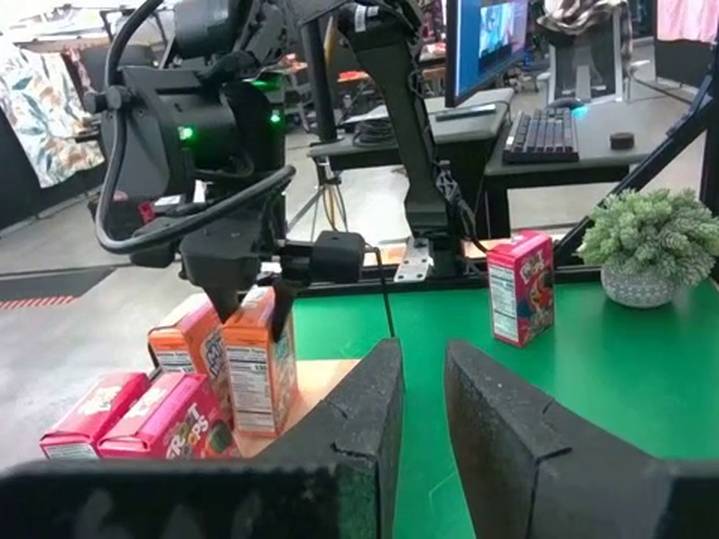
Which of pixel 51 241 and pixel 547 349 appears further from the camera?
pixel 51 241

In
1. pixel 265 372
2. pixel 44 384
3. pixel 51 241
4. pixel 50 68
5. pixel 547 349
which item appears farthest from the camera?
pixel 50 68

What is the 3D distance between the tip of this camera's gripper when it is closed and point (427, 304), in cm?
61.8

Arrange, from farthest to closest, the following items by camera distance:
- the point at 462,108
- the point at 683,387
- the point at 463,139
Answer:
the point at 462,108 > the point at 463,139 > the point at 683,387

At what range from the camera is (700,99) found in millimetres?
566

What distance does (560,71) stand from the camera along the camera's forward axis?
3.479m

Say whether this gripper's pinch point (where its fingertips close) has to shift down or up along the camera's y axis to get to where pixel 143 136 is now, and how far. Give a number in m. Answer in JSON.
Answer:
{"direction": "up", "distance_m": 0.100}

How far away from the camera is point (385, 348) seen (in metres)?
0.100

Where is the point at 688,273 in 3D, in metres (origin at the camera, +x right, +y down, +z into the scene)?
(0.384, 0.004, 0.547)

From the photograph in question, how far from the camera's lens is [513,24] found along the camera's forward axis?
1.242m

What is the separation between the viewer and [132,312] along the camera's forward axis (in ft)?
9.941

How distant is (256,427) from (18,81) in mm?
6251

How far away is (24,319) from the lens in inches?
126.95

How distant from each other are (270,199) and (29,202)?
6.169 m

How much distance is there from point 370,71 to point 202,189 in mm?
308

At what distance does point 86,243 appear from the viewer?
14.689 ft

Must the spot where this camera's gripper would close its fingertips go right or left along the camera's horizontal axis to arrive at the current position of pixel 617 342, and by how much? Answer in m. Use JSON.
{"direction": "right", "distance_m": 0.290}

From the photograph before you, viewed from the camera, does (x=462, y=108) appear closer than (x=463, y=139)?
No

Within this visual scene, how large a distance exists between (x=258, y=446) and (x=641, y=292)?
0.481m

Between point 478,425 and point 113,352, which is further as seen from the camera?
point 113,352

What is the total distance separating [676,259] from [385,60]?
40.8cm

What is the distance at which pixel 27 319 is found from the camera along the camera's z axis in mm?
3214

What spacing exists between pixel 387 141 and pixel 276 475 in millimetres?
1166

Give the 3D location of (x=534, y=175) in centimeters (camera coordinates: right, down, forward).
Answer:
(38.1, -20.4, 104.4)

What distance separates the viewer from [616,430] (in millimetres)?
444

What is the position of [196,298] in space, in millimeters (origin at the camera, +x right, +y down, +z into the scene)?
(-157, 28, 477)

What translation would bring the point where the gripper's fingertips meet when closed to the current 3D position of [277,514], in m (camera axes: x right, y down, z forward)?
(-0.021, -0.002, -0.072)
